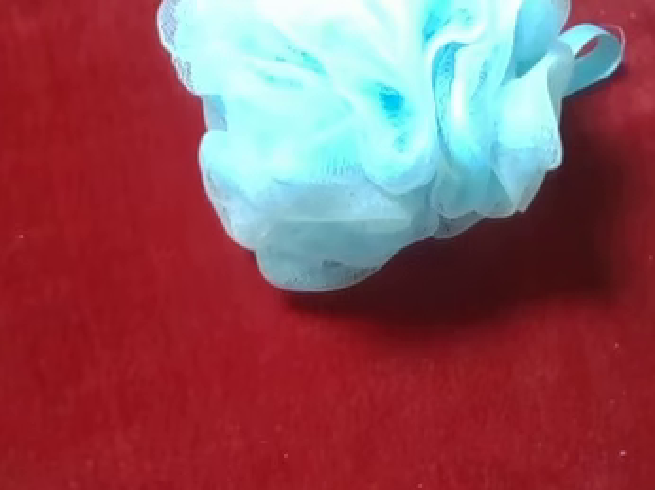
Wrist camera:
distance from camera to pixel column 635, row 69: 46.9 centimetres.
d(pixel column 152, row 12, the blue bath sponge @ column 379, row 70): 17.2 centimetres.
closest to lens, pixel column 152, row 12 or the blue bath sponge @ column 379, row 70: The blue bath sponge @ column 379, row 70.
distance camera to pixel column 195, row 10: 36.1 centimetres.
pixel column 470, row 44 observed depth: 34.6 centimetres.
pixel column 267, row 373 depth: 39.2 centimetres.
